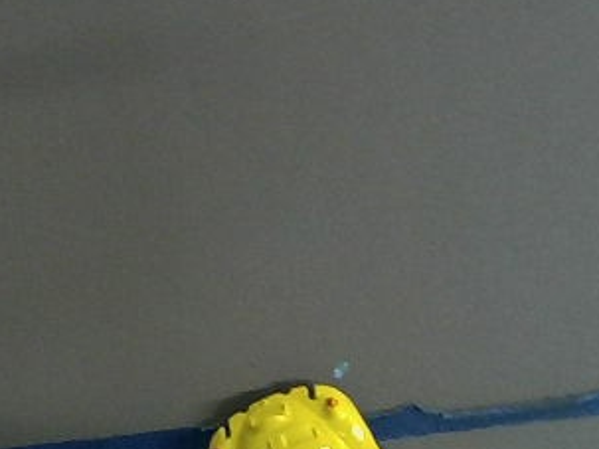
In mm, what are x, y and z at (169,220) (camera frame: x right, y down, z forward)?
(-35, -1, 243)

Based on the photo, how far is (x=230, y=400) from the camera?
24.2 cm

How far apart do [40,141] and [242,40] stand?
2.33 inches

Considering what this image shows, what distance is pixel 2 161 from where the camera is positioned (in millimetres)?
243

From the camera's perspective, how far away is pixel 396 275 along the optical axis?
242 mm

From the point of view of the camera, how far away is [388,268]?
242mm

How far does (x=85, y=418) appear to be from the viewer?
0.793 feet

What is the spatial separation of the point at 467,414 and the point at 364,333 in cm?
3.5

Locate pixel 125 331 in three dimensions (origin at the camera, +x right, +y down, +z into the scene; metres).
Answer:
(-0.046, 0.029, 0.242)

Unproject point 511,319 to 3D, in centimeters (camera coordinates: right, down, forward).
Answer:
(5.6, 2.5, 24.2)

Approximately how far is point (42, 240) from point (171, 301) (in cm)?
3.8

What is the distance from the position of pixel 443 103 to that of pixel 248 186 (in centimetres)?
5.6

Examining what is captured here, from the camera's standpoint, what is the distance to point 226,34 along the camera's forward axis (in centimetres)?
24.4

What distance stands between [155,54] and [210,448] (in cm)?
10.4

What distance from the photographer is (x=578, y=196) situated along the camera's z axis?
0.797ft

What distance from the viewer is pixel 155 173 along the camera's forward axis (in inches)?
9.57

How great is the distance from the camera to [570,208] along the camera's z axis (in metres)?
0.243

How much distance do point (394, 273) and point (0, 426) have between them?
0.371ft
